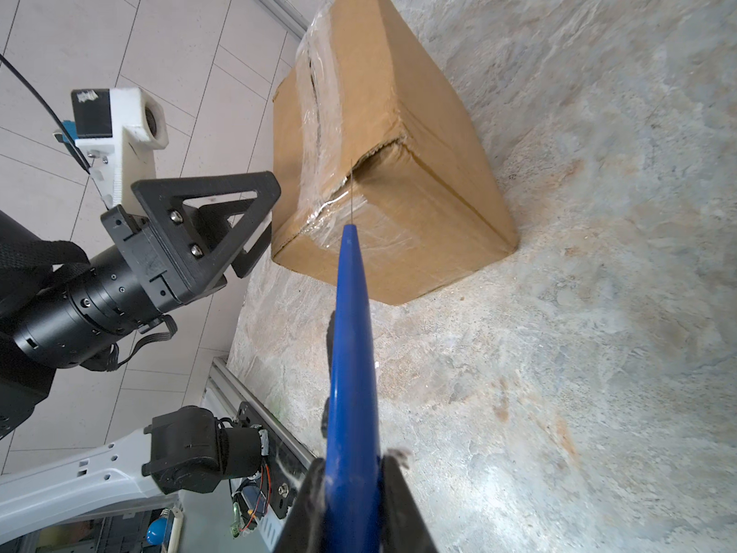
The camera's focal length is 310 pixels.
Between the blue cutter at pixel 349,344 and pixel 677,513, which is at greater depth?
pixel 677,513
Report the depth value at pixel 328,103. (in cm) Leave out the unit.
21.6
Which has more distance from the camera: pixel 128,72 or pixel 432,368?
pixel 128,72
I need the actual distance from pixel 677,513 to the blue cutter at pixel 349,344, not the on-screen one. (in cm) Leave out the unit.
21.2
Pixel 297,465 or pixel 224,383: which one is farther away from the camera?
pixel 224,383
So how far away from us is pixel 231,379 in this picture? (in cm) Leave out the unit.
58.5
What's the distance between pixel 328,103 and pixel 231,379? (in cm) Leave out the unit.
53.5
